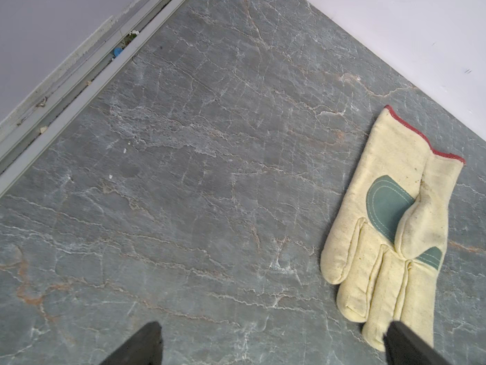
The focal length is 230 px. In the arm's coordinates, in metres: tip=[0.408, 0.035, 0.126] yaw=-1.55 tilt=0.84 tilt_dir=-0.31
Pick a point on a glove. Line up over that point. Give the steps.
Glove: at (385, 246)
Spot straight below the gripper: (224, 308)
Gap right in the image ≈ 0.162 m
Gap up in the image ≈ 0.052 m
Image right, in the arm's axes = (cos(yaw), sin(yaw)) = (cos(-1.55), sin(-1.55)) = (0.021, -1.000)
Image up, in the arm's axes = (-sin(yaw), cos(yaw)) = (1.000, 0.021)
Move = gap right × image right + gap up × image up = 0.162 × (0.021, -1.000) + 0.052 × (1.000, 0.021) = (0.055, -0.161) m
Goal = tip + move = (0.408, 0.035) + (0.055, -0.161) = (0.463, -0.126) m
Length of the move = √(0.055² + (-0.161)²) = 0.170 m
Already lined up (within 0.02 m)? 0.170 ≥ 0.02, so no
